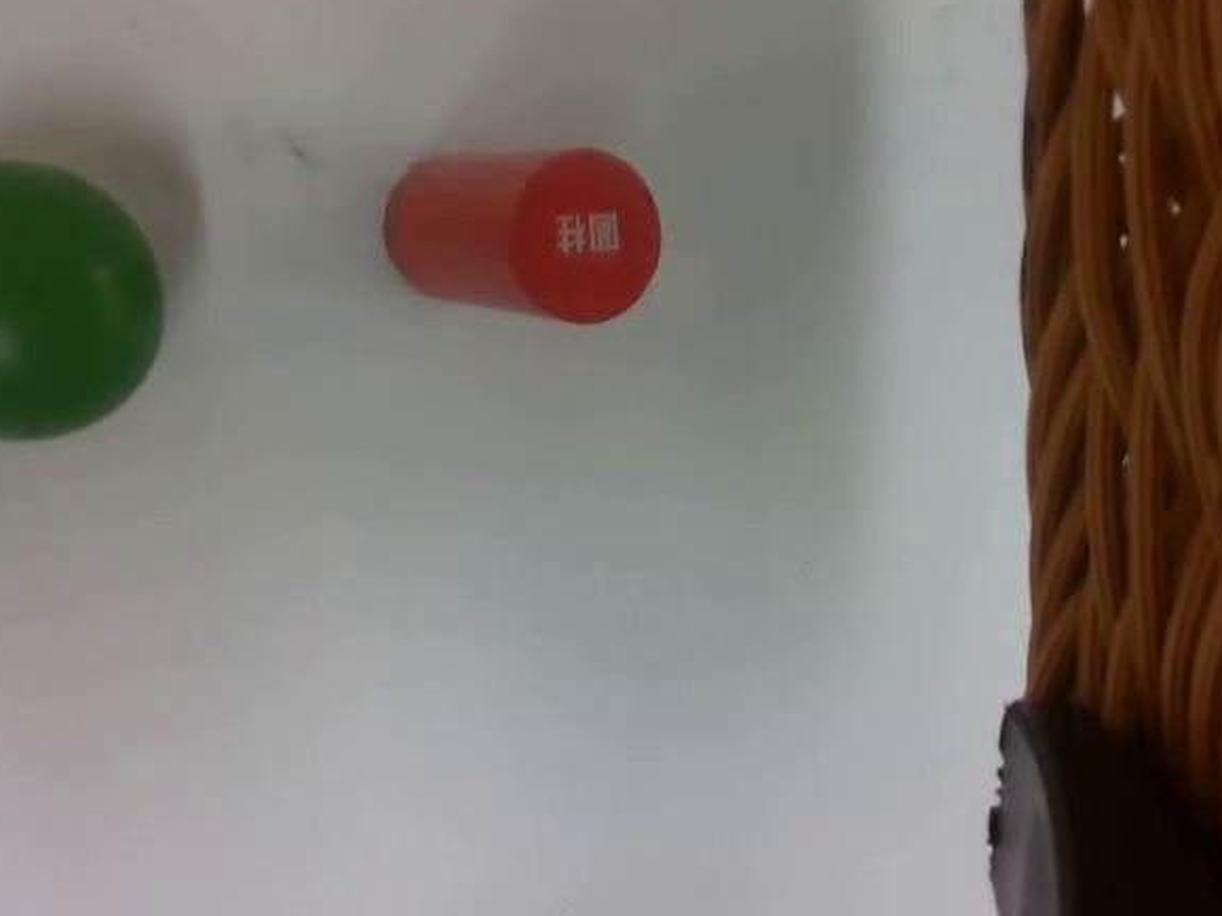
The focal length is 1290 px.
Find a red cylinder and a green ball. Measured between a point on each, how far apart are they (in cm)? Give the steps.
Red cylinder: at (522, 237), depth ~ 21.5 cm
Green ball: at (45, 298), depth ~ 19.6 cm
Offset across the image ~ 7.1 cm
Depth offset = 21.5 - 19.6 = 1.9 cm
Distance = sqrt(offset across the image**2 + depth offset**2) = sqrt(7.1**2 + 1.9**2) = 7.3 cm
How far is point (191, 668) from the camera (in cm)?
25.5
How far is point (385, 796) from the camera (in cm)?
28.0
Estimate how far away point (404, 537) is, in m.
0.27
